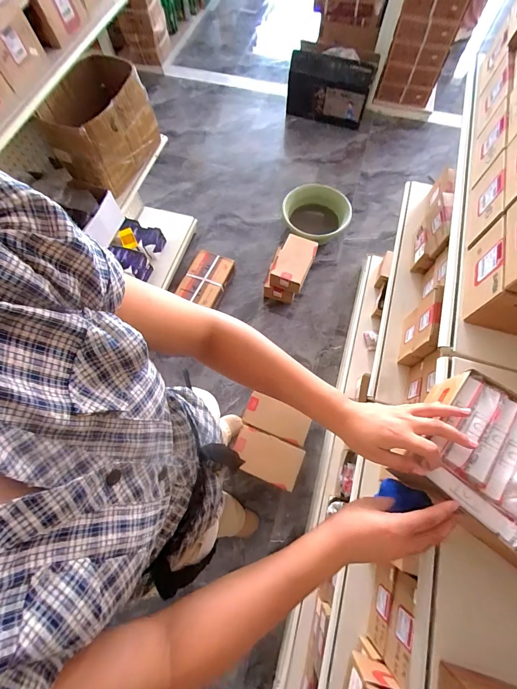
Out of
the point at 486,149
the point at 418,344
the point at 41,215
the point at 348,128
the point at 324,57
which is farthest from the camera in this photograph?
the point at 348,128

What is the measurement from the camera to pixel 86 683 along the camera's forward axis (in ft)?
0.799

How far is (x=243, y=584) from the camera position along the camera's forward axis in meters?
0.353

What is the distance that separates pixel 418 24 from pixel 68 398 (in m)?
2.811

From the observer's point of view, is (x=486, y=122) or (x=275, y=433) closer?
(x=486, y=122)

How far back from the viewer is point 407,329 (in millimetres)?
937

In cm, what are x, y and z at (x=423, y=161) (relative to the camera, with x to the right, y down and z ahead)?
(112.4, -124.3, 214.3)

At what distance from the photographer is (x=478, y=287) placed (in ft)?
1.750

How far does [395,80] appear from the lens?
2.064 metres

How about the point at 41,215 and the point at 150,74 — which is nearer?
the point at 41,215

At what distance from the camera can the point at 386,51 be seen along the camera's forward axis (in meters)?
2.097

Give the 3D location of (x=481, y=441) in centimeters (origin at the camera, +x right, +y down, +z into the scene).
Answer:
(27.5, 12.0, 39.0)

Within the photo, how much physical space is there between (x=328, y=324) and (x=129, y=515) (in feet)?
4.670

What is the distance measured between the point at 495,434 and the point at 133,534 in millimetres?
422

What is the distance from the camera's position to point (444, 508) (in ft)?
1.153

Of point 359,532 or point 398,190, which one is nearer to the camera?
point 359,532

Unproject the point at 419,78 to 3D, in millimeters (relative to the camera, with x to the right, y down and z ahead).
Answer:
(1041, -1716, 2033)

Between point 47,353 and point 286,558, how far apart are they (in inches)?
13.10

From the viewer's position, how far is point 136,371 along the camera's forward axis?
0.263 m

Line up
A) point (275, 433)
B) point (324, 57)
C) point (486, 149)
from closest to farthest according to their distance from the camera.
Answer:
1. point (486, 149)
2. point (275, 433)
3. point (324, 57)

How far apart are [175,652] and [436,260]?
1.062m

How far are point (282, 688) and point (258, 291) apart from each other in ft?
5.168

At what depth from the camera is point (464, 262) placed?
59.6 cm
